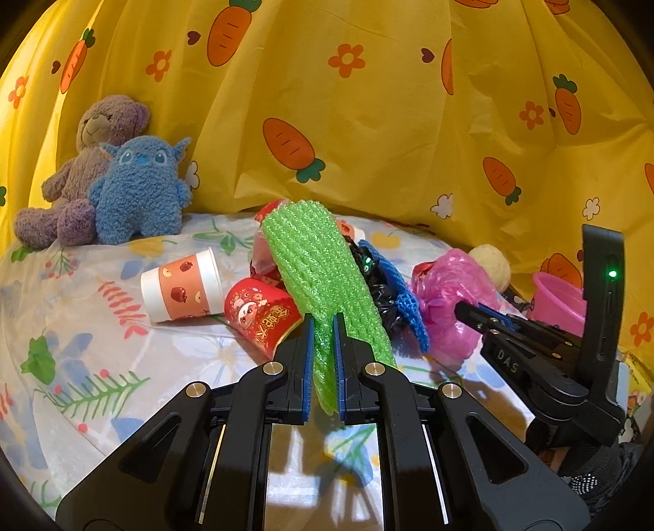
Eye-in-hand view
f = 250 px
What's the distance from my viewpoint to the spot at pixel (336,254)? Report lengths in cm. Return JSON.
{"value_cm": 14.0}
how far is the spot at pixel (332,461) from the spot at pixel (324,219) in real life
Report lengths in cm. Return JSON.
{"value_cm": 16.8}
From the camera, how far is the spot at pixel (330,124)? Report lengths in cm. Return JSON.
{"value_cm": 45.7}
